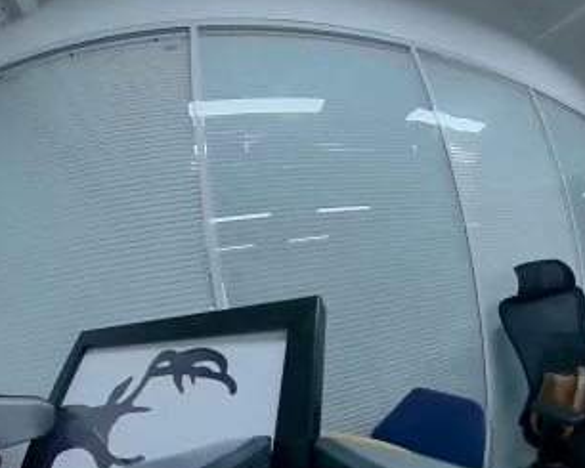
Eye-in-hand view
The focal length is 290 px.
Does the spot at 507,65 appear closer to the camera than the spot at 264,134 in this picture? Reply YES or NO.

NO

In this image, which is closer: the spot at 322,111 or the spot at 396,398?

the spot at 396,398

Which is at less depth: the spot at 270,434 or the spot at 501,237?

the spot at 270,434

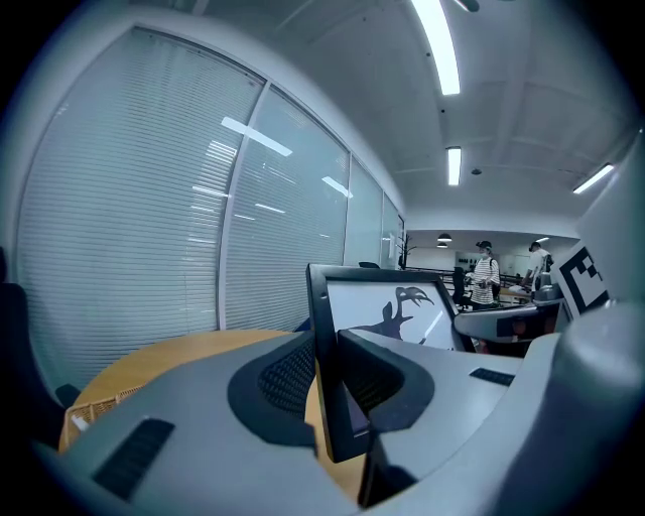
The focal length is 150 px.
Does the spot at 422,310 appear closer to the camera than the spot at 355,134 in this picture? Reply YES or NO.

YES

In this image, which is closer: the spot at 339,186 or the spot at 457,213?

the spot at 339,186

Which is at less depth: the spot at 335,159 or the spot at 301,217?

the spot at 301,217

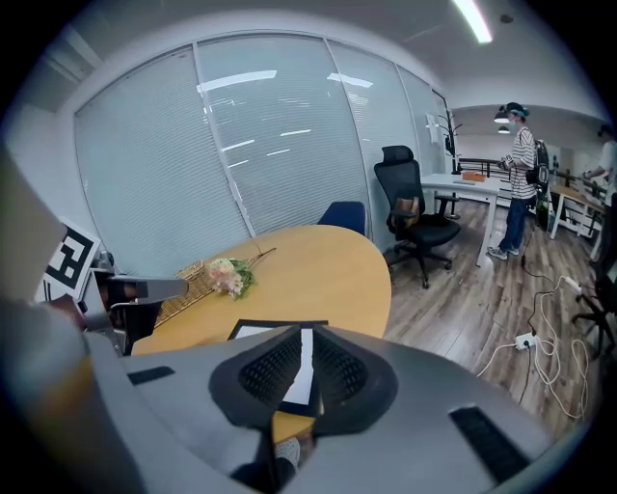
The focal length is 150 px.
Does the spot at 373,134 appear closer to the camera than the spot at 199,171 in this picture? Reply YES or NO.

NO

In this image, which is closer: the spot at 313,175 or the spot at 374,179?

the spot at 313,175

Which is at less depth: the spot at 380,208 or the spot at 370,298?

the spot at 370,298

